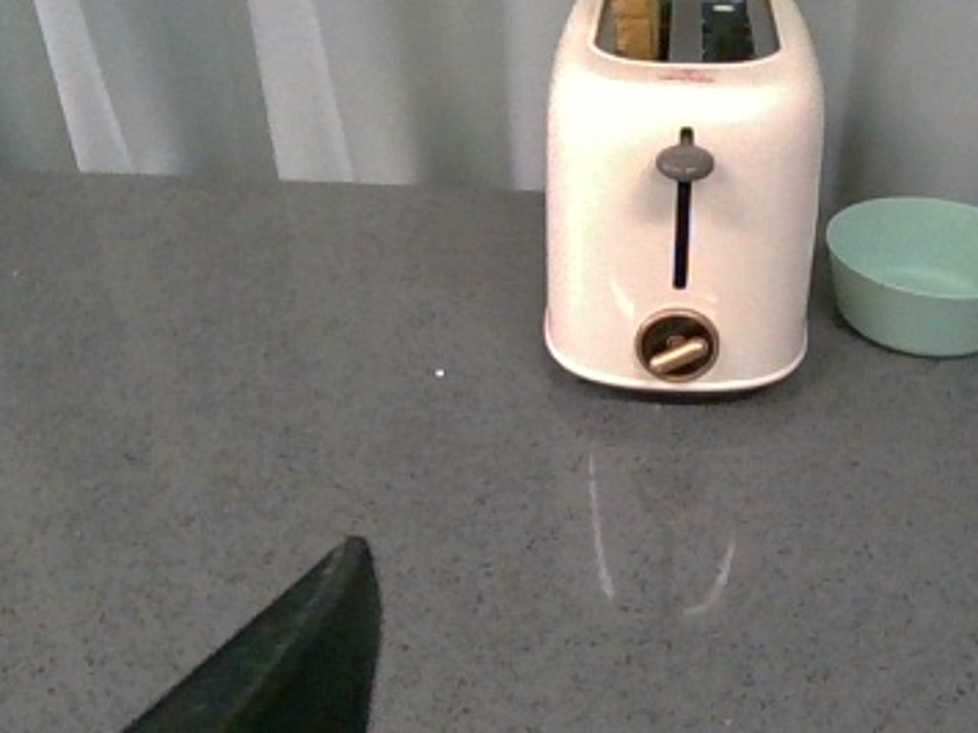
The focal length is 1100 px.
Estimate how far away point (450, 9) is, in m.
0.73
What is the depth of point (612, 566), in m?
0.45
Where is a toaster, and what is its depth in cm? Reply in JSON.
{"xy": [681, 158], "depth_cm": 45.2}
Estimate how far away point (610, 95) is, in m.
0.47
